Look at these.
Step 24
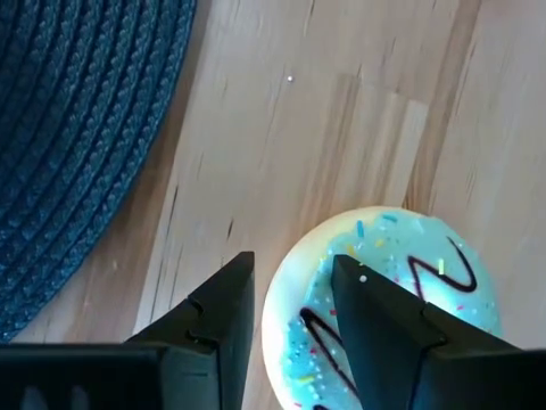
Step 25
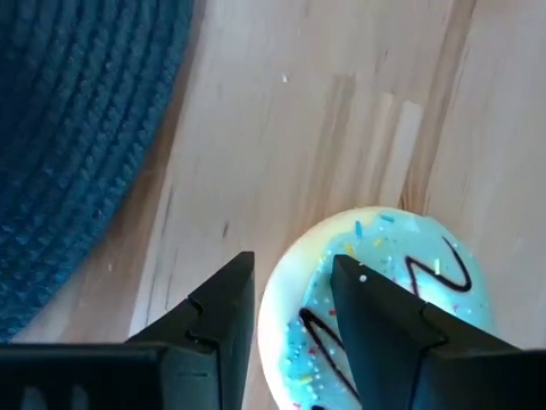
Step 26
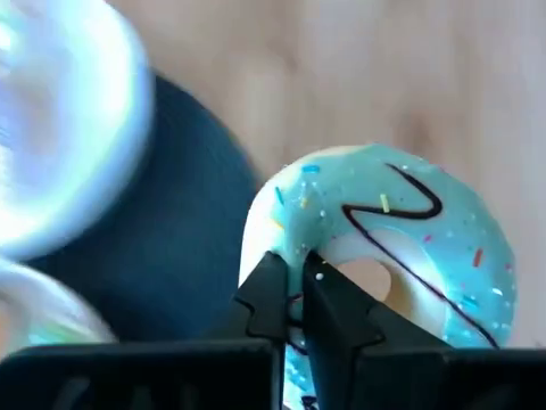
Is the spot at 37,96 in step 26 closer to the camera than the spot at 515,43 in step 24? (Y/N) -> N
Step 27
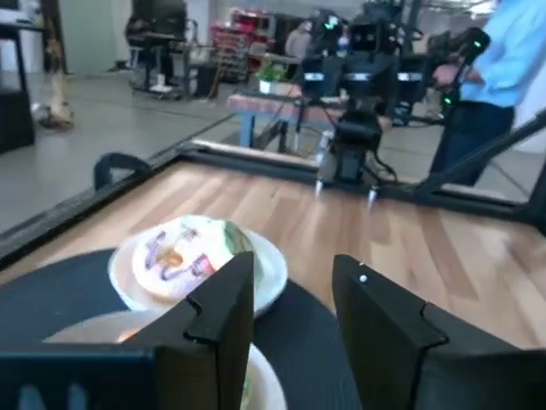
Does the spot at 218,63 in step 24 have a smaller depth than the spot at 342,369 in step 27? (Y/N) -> Y
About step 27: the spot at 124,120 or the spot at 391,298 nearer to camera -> spot at 391,298
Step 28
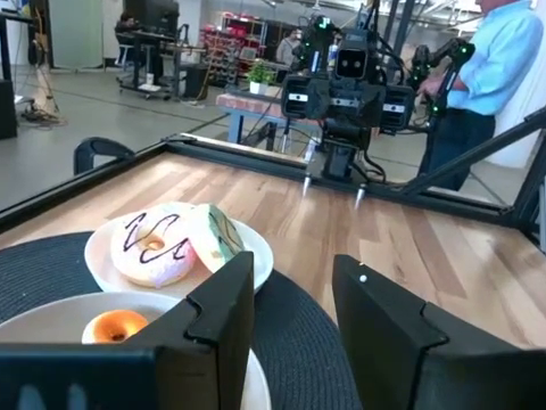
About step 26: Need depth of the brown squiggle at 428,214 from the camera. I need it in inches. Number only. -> 4.2
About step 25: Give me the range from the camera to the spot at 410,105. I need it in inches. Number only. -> 5.5
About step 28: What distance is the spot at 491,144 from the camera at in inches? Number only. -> 27.2
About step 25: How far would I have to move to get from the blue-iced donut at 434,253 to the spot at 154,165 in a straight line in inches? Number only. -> 3.6
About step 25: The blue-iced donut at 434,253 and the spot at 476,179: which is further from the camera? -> spot at 476,179
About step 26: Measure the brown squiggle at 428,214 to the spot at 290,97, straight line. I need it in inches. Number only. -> 5.2
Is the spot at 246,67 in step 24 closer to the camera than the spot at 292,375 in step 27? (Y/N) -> Y
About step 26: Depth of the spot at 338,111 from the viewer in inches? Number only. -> 8.3
